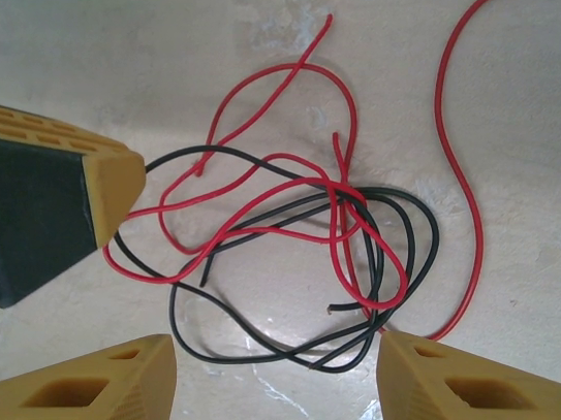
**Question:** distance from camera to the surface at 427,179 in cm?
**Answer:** 20.4

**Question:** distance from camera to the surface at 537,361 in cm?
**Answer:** 18.9

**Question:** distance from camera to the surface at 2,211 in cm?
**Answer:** 12.4

